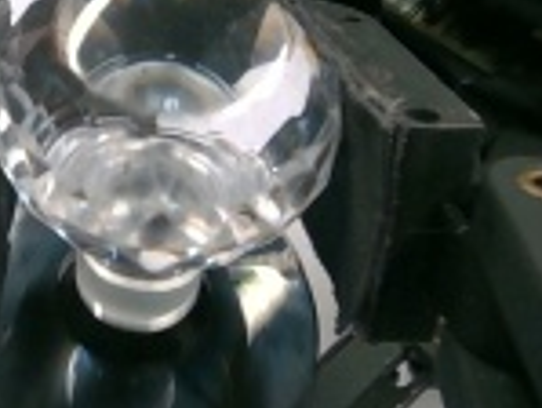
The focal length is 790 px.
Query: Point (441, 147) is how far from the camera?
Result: Along the camera's viewing axis, point (441, 147) is 3.2 in out.
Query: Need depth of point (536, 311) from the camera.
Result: The camera is separated from point (536, 311) by 2.7 in.
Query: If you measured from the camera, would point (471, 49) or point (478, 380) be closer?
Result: Point (471, 49) and point (478, 380) differ in depth, and the closer of them is point (478, 380).
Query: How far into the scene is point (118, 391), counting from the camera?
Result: The camera's distance to point (118, 391) comes out to 3.9 in.
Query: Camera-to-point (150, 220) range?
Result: The z-distance from the camera to point (150, 220) is 3.0 in.
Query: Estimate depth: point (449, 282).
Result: The image puts point (449, 282) at a depth of 3.4 in.
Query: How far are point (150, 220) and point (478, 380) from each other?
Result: A straight line from point (150, 220) to point (478, 380) would be 1.3 in long.
